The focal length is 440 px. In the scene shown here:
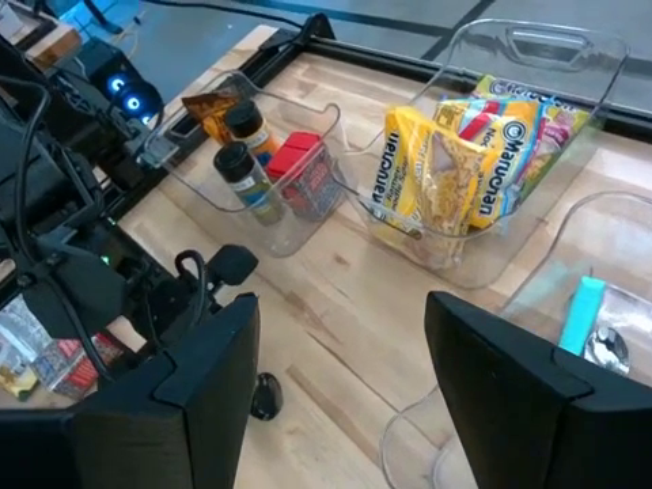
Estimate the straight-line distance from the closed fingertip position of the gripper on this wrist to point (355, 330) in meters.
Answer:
0.34

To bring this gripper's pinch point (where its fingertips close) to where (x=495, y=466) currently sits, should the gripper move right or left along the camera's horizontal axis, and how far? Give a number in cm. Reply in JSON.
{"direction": "right", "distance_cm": 2.6}

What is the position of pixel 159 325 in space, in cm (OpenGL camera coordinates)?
(-13.7, -6.6, -36.0)

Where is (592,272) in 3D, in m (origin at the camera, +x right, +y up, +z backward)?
(0.233, -0.024, -0.393)

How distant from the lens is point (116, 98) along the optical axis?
2.19 meters

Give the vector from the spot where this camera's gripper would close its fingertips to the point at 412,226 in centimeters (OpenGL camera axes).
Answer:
(6.8, 3.4, -28.0)

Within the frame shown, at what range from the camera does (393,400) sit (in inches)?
15.35

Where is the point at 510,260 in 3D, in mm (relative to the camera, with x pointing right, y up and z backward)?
(174, -15, -426)

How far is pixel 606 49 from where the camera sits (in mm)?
409

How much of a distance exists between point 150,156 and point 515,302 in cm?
57.0

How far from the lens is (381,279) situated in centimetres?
46.4

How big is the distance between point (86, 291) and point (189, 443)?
0.934 ft

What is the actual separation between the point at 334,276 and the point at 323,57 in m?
0.43

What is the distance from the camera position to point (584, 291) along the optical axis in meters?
0.37

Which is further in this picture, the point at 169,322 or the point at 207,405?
the point at 169,322

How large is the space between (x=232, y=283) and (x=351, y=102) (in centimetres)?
35.5

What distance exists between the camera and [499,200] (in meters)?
0.42

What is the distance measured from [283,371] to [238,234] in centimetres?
20.5

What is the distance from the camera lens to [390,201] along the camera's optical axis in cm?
44.7

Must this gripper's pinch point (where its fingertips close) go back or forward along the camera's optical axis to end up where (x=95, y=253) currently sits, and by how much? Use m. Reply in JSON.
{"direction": "forward", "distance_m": 0.214}

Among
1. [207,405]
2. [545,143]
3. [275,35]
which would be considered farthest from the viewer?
[275,35]

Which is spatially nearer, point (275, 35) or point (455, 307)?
point (455, 307)

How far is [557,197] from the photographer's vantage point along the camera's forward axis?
1.462ft

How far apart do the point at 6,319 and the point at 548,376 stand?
2.271ft

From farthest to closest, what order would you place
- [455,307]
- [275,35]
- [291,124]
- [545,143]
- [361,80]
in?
[275,35], [361,80], [291,124], [545,143], [455,307]

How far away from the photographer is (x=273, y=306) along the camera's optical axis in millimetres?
491

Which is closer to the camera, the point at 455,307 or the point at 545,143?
the point at 455,307
